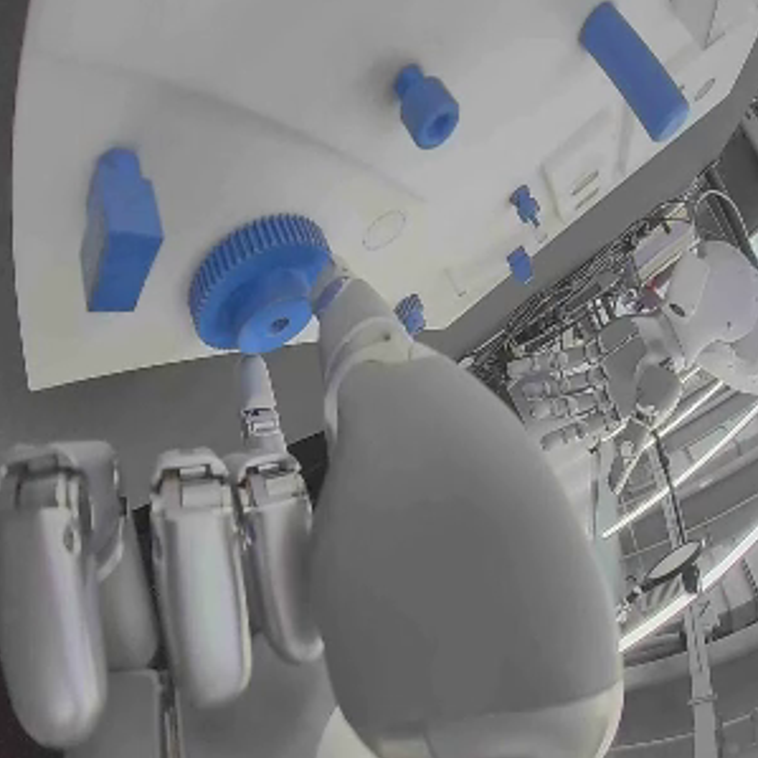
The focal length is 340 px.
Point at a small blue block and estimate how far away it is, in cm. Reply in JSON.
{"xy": [122, 226], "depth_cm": 5.4}
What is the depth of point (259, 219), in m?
0.109
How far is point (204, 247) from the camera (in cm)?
10.5
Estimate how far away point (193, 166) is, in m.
0.077
